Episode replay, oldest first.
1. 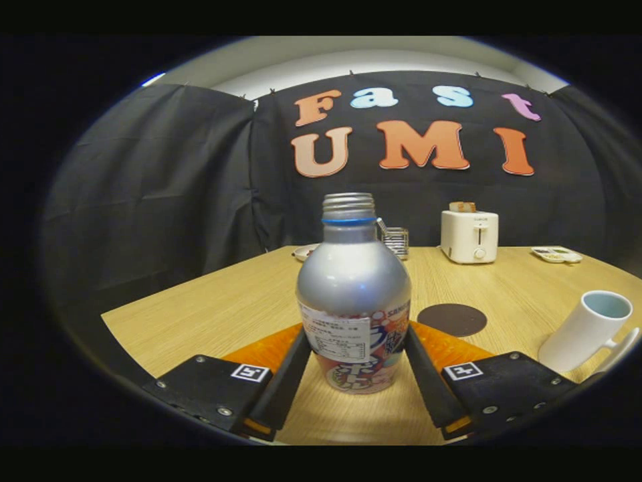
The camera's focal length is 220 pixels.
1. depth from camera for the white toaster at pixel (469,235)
~15.4 in.
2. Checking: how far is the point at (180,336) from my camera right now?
~8.9 in.
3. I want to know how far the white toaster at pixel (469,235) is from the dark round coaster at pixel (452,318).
~10.5 in.
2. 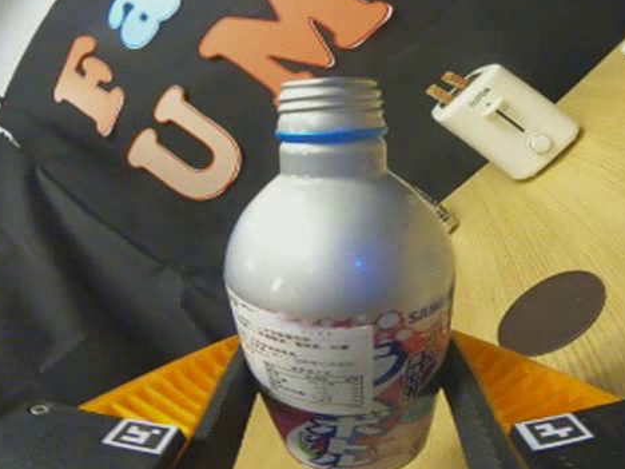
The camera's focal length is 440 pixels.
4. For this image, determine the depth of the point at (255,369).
~4.8 in.
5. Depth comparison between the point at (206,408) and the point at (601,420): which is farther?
The point at (206,408).
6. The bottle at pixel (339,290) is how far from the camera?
~3.8 in.
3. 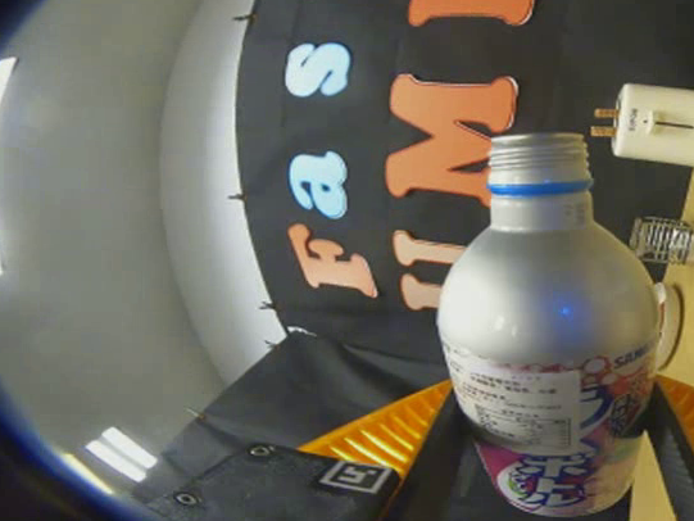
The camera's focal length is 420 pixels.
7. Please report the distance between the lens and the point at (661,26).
~13.7 in.
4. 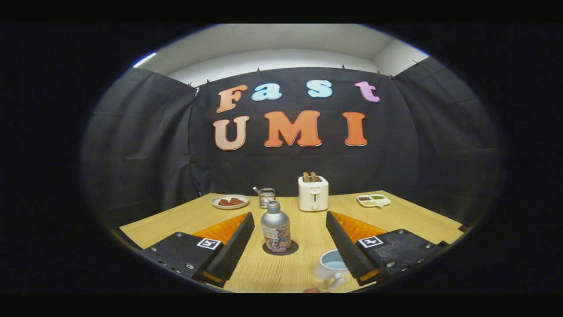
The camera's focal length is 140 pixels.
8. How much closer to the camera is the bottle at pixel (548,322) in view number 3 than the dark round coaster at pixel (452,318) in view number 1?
5.1 in.
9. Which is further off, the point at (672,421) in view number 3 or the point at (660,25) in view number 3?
The point at (660,25) in view number 3.
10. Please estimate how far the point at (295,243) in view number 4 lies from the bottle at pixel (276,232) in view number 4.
~4.5 in.
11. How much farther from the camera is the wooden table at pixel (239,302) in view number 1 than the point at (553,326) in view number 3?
10.3 in.
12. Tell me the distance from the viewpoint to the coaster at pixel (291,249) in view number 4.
~12.4 in.
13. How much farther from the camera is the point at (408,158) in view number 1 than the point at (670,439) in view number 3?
22.2 in.
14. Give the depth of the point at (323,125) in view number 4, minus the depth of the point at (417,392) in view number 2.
27.7 in.
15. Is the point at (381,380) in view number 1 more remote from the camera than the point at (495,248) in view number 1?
No.
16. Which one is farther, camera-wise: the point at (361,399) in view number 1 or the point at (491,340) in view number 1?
The point at (491,340) in view number 1.
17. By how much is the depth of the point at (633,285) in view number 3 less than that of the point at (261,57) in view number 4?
32.3 in.
